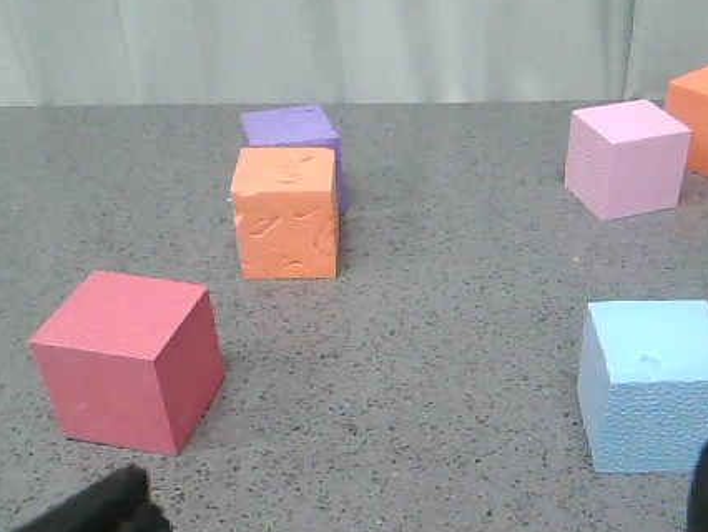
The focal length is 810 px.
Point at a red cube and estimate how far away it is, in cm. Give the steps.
Location: (128, 356)
Edge pixels: (33, 347), (223, 374)
Size in the image = √((223 - 33)² + (374 - 347)²) = 192 px
Actual size ≈ 9.3 cm
Depth = focal length × actual size / size in the image = 810 × 9.3 / 192 = 39.2 cm
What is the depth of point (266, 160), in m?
0.510
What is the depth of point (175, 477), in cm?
38.7
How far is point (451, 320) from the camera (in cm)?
48.8
